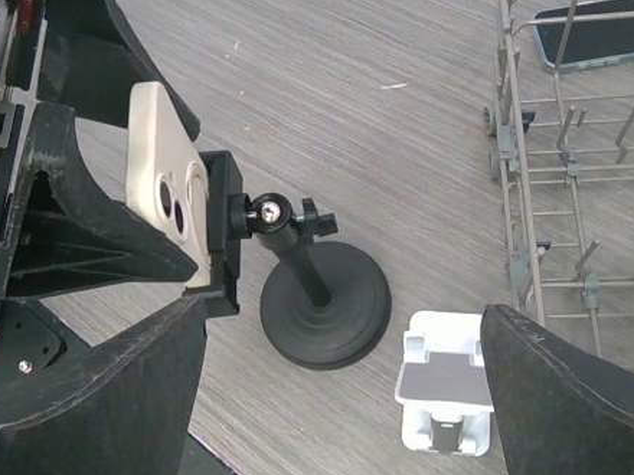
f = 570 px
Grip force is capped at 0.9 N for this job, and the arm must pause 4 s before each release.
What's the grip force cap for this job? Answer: The grip force cap is 0.9 N.
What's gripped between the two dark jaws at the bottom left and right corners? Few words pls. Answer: Nothing, as far as visible
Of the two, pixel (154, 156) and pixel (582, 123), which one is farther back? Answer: pixel (582, 123)
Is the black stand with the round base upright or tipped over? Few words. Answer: Upright
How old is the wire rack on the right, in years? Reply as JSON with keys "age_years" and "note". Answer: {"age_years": null, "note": "can't tell the age from a photo"}
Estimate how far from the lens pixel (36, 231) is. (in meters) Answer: 0.215
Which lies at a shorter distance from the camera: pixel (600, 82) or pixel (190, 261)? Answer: pixel (190, 261)
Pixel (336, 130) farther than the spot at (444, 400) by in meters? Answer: 0.238
